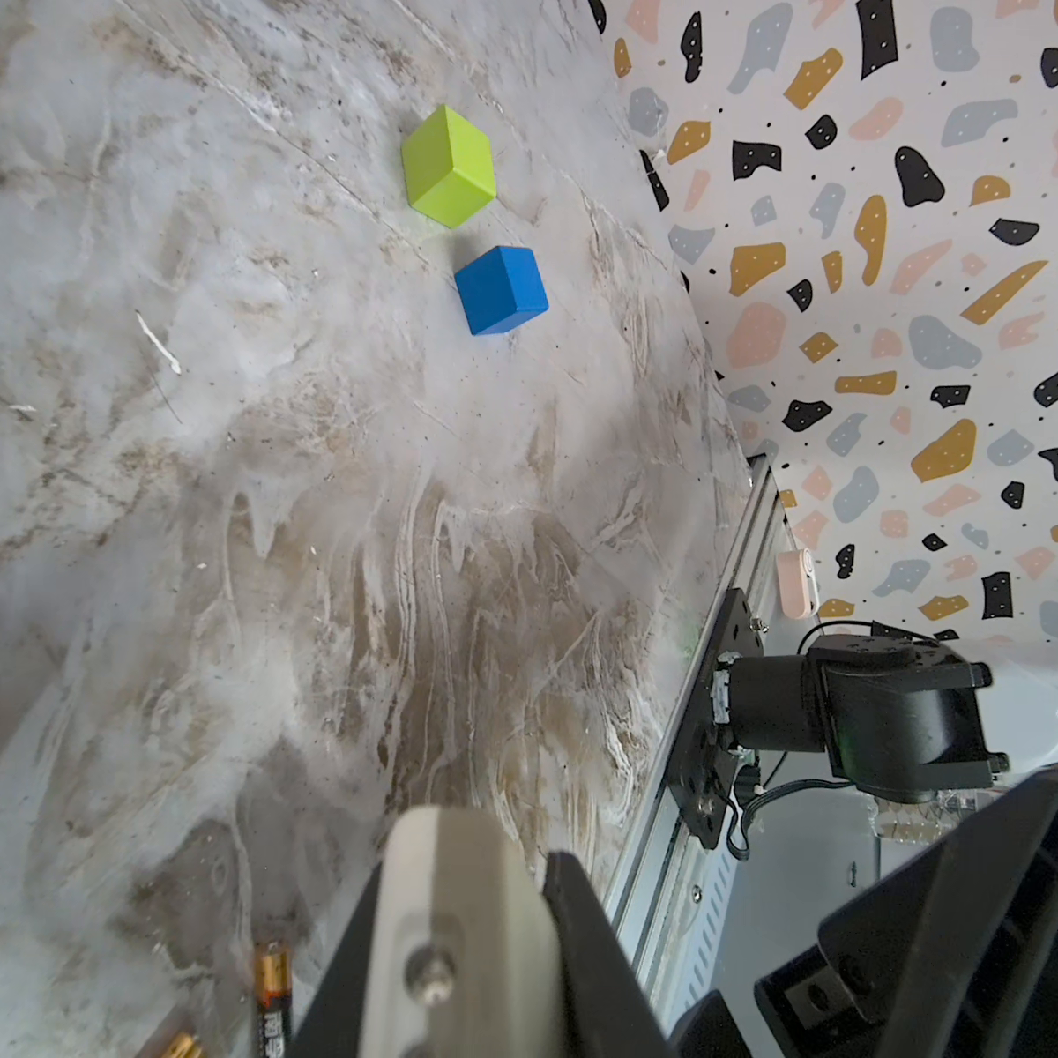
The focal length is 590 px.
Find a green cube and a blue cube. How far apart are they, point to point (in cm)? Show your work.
Green cube: pixel (447, 152), depth ≈ 26.1 cm
Blue cube: pixel (500, 284), depth ≈ 28.2 cm
Offset across the image ≈ 5.2 cm
Depth offset = 28.2 − 26.1 = 2.1 cm
Total distance = √(offset across the image² + depth offset²) = √(5.2² + 2.1²) = 5.6 cm
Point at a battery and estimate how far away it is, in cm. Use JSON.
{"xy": [271, 953], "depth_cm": 17.9}
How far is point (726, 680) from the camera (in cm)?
42.8
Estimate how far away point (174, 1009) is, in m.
0.160
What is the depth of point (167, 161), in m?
0.194
